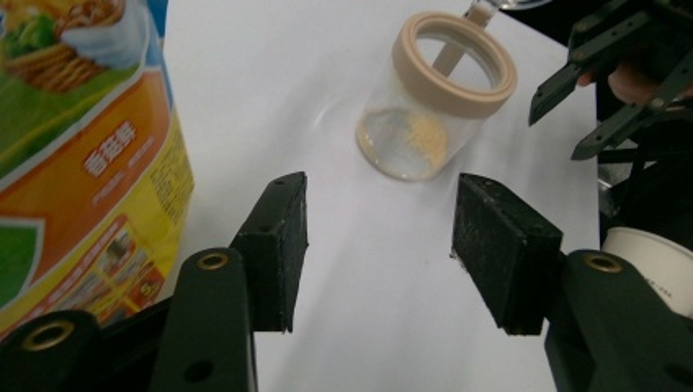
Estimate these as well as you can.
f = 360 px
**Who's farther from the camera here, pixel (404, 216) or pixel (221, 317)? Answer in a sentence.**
Pixel (404, 216) lies farther out.

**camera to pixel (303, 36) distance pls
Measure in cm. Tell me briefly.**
Roughly 32.5 centimetres.

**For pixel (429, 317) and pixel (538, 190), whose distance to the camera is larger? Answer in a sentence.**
Pixel (538, 190) is the farther one.

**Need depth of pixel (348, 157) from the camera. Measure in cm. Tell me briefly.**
Somewhere near 27.4 centimetres.

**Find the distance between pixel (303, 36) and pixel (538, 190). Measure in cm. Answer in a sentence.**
The distance is about 25.6 centimetres.

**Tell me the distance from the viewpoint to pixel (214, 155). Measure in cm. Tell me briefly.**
24.1 centimetres or so.

